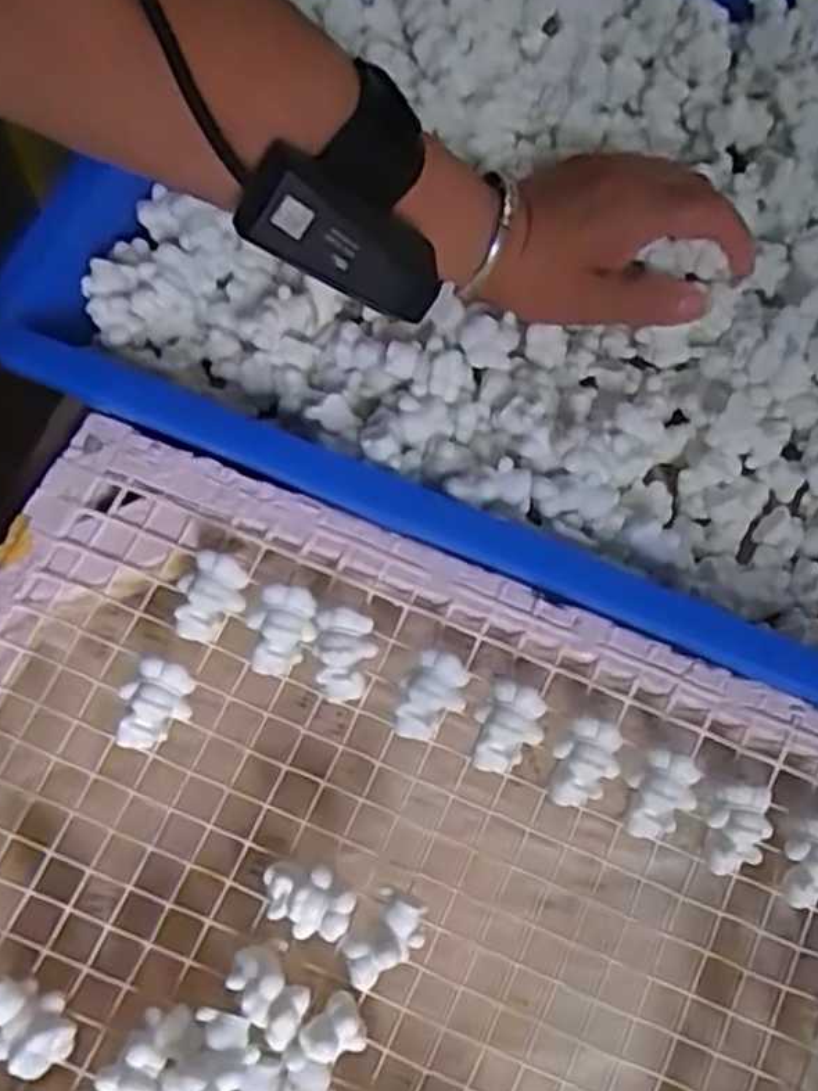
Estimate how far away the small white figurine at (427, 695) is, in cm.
35.8
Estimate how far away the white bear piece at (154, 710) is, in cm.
35.7
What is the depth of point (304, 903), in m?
0.333
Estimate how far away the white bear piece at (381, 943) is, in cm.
33.8
